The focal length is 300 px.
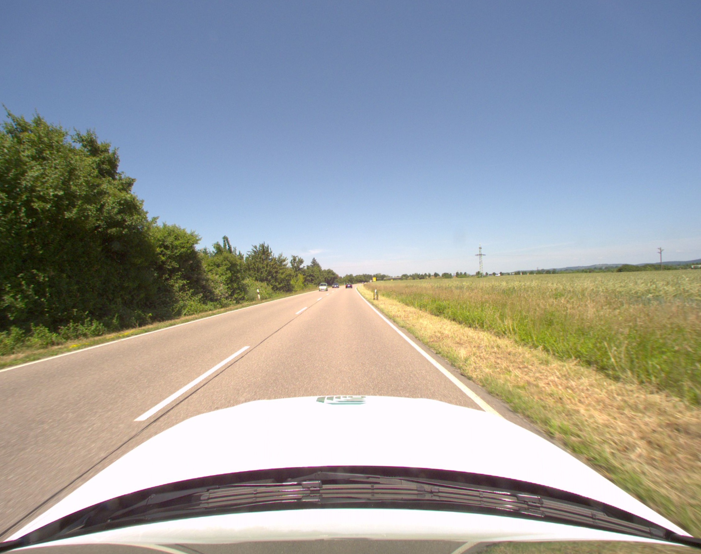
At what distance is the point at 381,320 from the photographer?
40.1 feet

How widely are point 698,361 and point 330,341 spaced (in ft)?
20.6

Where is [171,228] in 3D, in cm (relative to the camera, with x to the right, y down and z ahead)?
(-1071, -282, 1770)

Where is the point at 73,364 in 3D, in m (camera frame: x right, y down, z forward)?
(-5.42, 1.69, 5.69)

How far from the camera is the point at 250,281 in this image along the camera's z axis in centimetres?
3488

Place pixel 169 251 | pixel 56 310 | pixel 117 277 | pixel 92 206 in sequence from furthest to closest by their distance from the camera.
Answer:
pixel 169 251 → pixel 117 277 → pixel 92 206 → pixel 56 310

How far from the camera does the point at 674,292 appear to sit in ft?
25.9

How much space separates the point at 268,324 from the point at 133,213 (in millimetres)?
7280

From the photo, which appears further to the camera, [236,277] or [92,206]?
[236,277]

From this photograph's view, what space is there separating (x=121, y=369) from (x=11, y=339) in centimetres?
599

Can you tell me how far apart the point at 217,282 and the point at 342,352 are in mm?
19099

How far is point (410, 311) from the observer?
614 inches

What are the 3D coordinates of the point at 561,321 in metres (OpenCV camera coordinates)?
(4.37, 0.92, 6.54)

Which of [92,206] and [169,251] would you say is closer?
[92,206]

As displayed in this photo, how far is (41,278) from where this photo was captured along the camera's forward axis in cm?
905

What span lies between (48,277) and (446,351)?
40.3 ft

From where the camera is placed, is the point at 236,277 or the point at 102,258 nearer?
the point at 102,258

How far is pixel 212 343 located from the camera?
303 inches

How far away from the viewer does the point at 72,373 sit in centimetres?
521

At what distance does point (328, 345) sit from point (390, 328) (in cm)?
325

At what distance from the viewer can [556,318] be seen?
22.8ft

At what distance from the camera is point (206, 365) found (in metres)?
5.58

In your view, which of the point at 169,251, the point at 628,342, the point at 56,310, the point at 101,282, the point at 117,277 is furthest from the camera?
the point at 169,251
